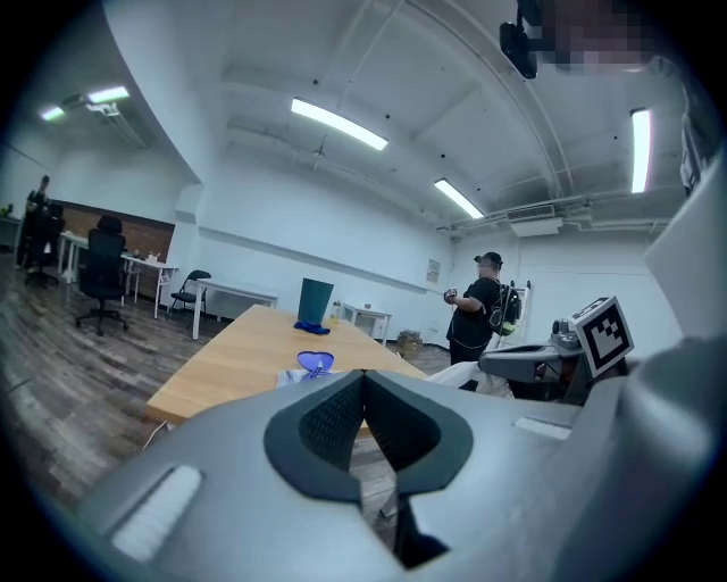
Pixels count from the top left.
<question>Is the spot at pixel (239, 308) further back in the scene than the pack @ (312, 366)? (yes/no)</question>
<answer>yes</answer>
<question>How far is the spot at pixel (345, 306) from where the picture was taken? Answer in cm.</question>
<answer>Roughly 320.4 centimetres.</answer>
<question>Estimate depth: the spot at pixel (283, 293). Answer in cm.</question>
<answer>The camera is 286.0 centimetres from the spot at pixel (283, 293).</answer>
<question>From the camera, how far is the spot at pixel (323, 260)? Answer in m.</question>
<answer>About 3.086 metres.</answer>
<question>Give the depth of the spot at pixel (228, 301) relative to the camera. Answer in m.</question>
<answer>Roughly 2.429 metres.</answer>
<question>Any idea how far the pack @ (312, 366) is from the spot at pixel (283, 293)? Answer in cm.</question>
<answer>~271.8 centimetres</answer>
